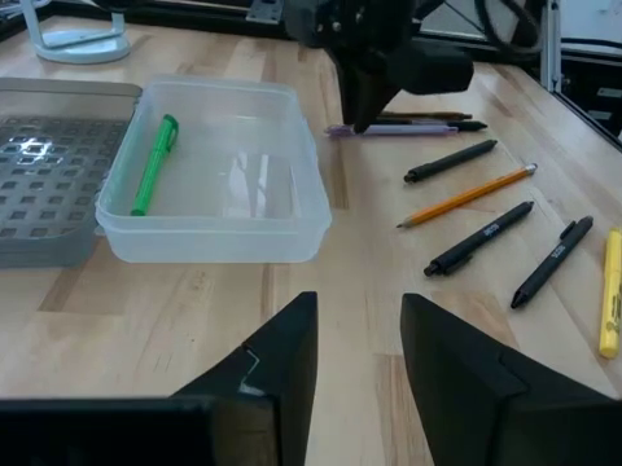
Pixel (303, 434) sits 3.2 inches from the camera.
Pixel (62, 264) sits 10.2 inches from the camera.
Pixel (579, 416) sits 1.7 inches from the camera.
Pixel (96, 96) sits 15.4 inches from the camera.
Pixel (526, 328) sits 10.1 inches from the camera.
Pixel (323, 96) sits 20.2 inches from the camera.
